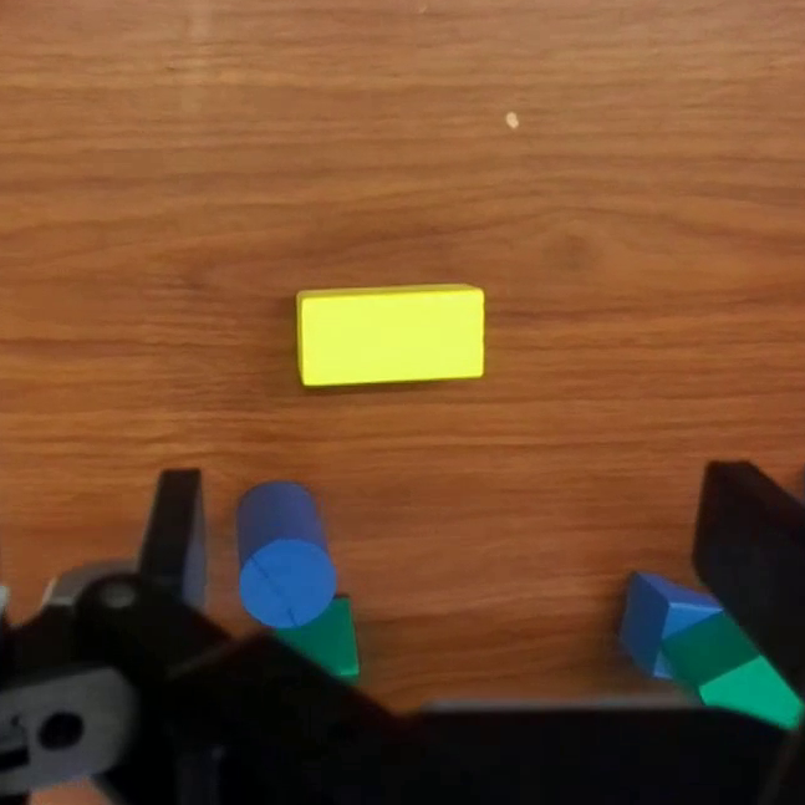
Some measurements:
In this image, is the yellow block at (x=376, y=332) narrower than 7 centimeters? yes
